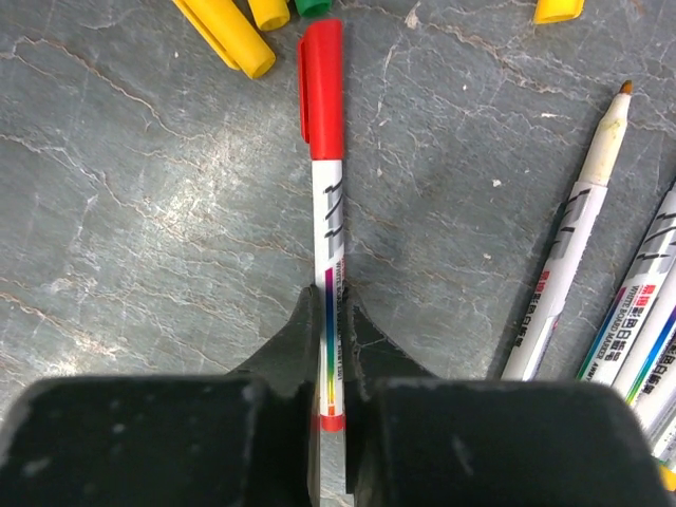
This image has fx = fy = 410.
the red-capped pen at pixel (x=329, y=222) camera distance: 135 millimetres
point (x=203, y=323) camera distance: 155 millimetres
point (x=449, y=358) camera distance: 156 millimetres
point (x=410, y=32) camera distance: 132 millimetres
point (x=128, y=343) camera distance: 158 millimetres
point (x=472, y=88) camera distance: 135 millimetres
